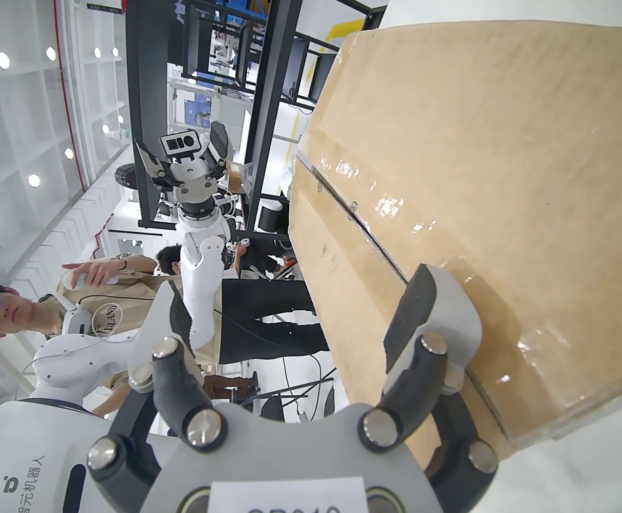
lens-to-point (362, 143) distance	16 centimeters
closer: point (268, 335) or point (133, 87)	point (133, 87)
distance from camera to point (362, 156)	16 centimeters
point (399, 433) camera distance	6 centimeters
